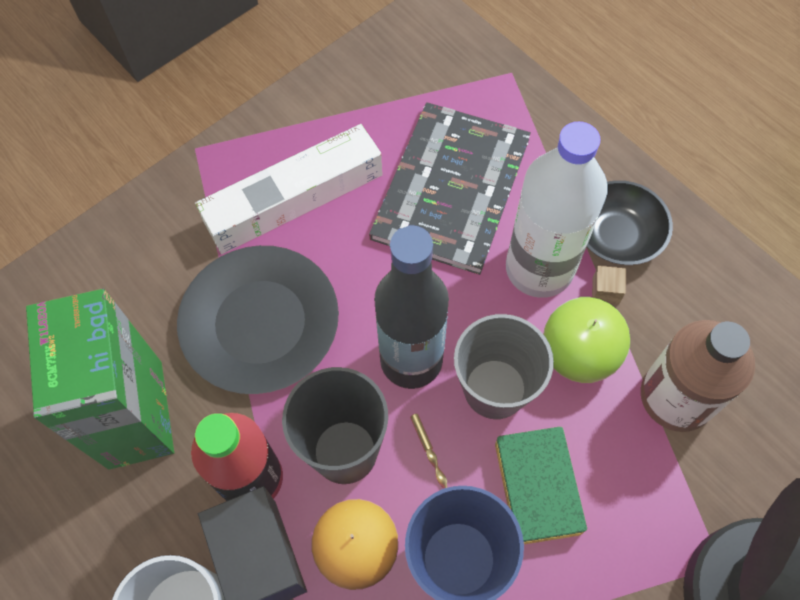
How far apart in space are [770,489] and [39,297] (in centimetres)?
71.1

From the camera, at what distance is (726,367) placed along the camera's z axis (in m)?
0.67

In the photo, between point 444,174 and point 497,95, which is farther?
point 497,95

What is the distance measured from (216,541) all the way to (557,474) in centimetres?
29.2

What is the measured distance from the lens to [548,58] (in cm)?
206.1

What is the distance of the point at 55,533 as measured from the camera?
29.08 inches

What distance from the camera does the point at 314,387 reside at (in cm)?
69.4

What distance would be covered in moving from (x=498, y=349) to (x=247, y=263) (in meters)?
0.26

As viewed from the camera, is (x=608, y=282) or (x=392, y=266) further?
(x=608, y=282)

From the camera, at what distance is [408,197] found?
0.86m

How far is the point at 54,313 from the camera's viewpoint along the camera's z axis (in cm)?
64.3

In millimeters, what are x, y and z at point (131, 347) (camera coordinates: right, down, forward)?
(-222, 39, 696)

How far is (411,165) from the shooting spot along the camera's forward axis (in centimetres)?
87.5

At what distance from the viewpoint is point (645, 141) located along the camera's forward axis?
1958 millimetres

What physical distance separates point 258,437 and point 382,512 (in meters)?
0.12

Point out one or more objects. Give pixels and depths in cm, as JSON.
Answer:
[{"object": "cup", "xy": [502, 365], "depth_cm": 79.3}]

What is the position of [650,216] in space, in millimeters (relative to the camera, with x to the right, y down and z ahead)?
(253, -84, 849)

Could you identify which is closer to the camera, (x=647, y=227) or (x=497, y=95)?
(x=647, y=227)
